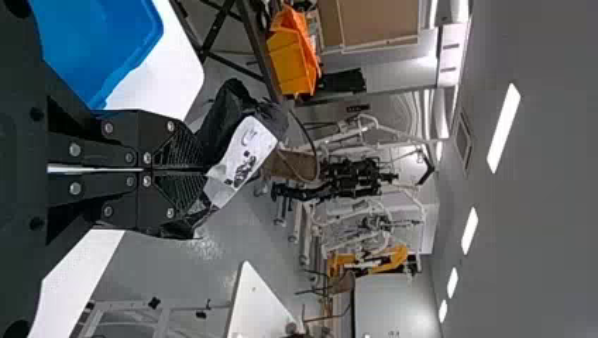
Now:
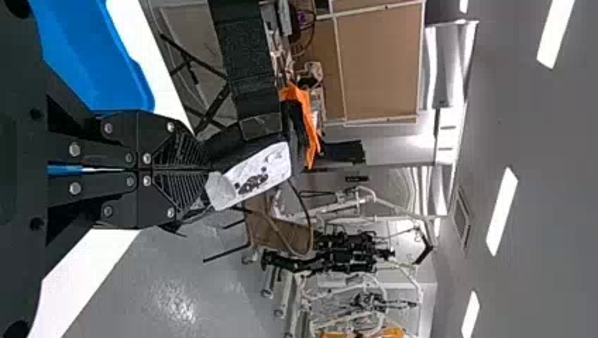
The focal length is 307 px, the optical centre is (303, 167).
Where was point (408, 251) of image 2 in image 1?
[411, 173]
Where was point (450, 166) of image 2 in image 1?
[453, 88]
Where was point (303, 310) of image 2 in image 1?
[315, 235]
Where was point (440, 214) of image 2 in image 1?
[442, 137]
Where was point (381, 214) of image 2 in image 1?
[384, 141]
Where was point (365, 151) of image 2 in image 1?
[366, 79]
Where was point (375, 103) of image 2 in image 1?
[374, 25]
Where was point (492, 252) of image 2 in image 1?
[493, 170]
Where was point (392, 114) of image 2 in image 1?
[392, 36]
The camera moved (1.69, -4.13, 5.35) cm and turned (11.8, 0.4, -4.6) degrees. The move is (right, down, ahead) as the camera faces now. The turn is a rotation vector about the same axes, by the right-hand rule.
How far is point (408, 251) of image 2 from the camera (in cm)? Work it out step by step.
In image 1: (411, 173)
Lens distortion: small
With the camera's turn undone = (411, 173) rotated by (-11.8, -0.4, 4.6) degrees = (408, 246)
Parallax in y = 246 - 251 = -5 px, too small to triangulate
Depth ≈ 500.2 cm
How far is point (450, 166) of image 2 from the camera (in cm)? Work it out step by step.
In image 1: (453, 88)
Lens distortion: small
With the camera's turn undone = (453, 88) rotated by (-11.8, -0.4, 4.6) degrees = (450, 165)
Parallax in y = 165 - 166 = -1 px, too small to triangulate
Depth ≈ 502.6 cm
